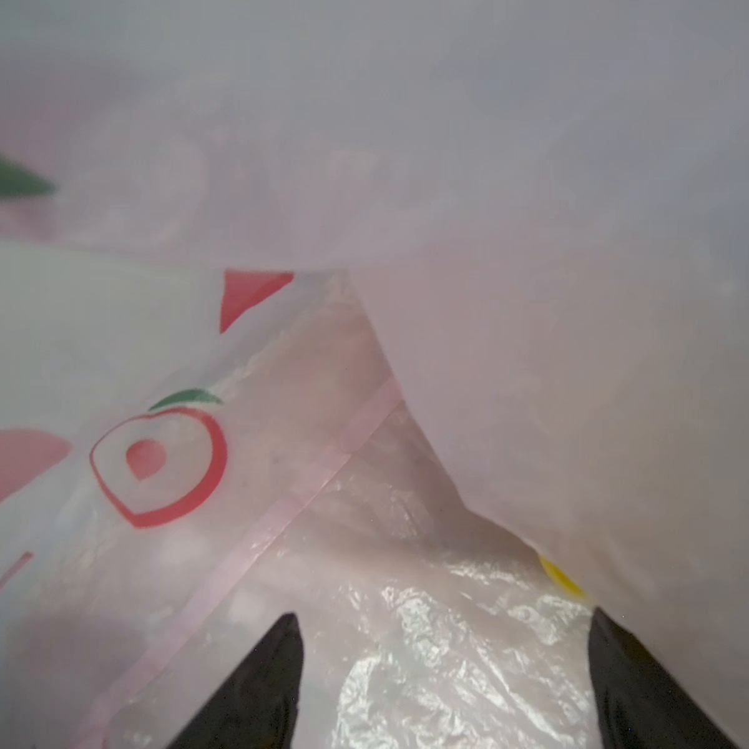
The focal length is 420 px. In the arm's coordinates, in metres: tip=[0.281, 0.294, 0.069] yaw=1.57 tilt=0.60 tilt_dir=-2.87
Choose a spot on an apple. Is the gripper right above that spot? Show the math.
Apple: pixel (161, 459)
Spot straight below the gripper: (464, 557)
Offset right in the image ≈ -0.126 m
Offset up in the image ≈ 0.031 m
Image right, in the arm's axes = (cos(yaw), sin(yaw)) = (cos(1.57), sin(1.57)) = (0.001, 1.000)
Image up, in the arm's axes = (-sin(yaw), cos(yaw)) = (-1.000, 0.001)
Move = offset right * image right + offset up * image up = -0.126 * (0.001, 1.000) + 0.031 * (-1.000, 0.001) = (-0.031, -0.126) m
Target = tip + move = (0.281, 0.294) + (-0.031, -0.126) = (0.250, 0.168) m
Distance to move = sqrt((-0.031)^2 + (-0.126)^2) = 0.130 m
Lined up (within 0.02 m)? 0.130 >= 0.02, so no
